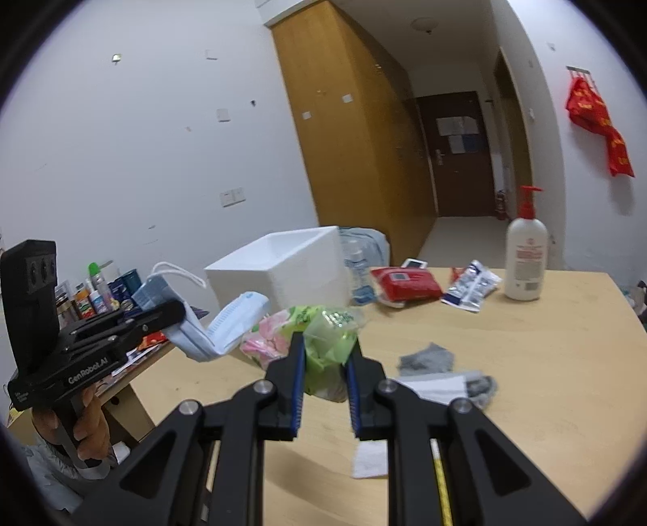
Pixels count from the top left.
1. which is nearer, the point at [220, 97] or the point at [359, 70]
the point at [220, 97]
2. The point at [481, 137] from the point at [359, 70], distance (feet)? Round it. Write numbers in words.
nine feet
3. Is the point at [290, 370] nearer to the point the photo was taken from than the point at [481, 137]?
yes
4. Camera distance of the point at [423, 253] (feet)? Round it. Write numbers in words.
eight feet
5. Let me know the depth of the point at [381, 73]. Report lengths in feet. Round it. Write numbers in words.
six feet
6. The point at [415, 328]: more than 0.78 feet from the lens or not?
yes
